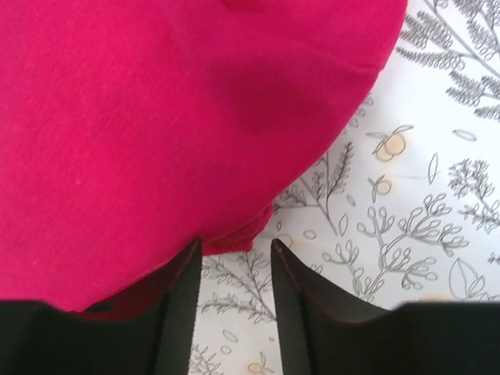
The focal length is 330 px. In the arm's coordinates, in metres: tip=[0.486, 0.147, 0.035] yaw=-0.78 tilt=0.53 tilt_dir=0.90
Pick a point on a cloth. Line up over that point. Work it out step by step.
Cloth: pixel (133, 121)
Where the gripper would land: (236, 238)
Offset right in the image ~ -0.044 m
Offset up in the image ~ 0.055 m
Image right, in the arm's axes = (cos(yaw), sin(yaw)) = (cos(-0.78), sin(-0.78)) = (0.711, -0.703)
Image up, in the arm's axes = (-sin(yaw), cos(yaw)) = (0.703, 0.711)
Move = offset right * image right + offset up * image up = -0.044 * (0.711, -0.703) + 0.055 * (0.703, 0.711) = (0.007, 0.070) m
Goal = tip + move = (0.486, 0.147) + (0.007, 0.070) = (0.493, 0.217) m
Length of the move = sqrt(0.007**2 + 0.070**2) = 0.070 m
Lined up already (within 0.02 m)? 0.070 >= 0.02, so no
